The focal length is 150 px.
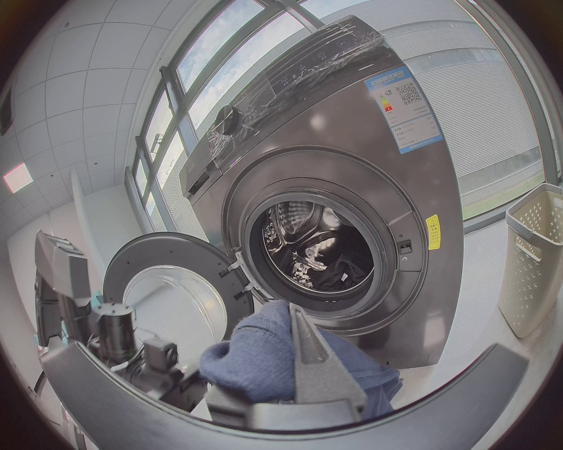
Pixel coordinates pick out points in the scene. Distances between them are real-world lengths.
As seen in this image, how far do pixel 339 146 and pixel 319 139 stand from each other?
3.1 cm

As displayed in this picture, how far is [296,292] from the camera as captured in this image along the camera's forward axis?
0.424 metres

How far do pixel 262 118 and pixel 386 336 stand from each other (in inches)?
20.38

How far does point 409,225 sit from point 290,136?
22.5 cm

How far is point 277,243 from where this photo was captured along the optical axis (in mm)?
689

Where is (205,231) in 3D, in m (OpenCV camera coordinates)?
(-0.237, 0.021, 0.447)

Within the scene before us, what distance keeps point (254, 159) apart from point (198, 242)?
25.5cm

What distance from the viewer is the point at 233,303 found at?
378 millimetres

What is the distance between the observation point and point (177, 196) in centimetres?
189.6

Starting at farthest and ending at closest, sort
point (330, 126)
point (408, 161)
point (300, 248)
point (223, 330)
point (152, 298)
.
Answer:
point (300, 248) > point (223, 330) > point (152, 298) > point (330, 126) > point (408, 161)

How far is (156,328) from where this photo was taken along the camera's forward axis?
26.8 cm

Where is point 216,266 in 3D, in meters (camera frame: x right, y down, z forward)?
(-0.168, 0.111, 0.370)

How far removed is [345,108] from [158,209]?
10.293 ft

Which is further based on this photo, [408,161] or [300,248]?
[300,248]

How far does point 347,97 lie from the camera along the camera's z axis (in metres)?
0.156

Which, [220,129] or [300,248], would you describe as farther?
[300,248]

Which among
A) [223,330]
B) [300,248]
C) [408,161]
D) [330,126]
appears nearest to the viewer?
[408,161]

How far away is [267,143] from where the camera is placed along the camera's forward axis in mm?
238

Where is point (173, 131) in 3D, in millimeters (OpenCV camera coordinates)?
(-1345, -1167, 1461)

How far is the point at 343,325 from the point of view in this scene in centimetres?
31.7

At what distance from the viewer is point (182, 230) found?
7.110 ft

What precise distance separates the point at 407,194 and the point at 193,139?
1.791 m

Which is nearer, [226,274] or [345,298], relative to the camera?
[345,298]
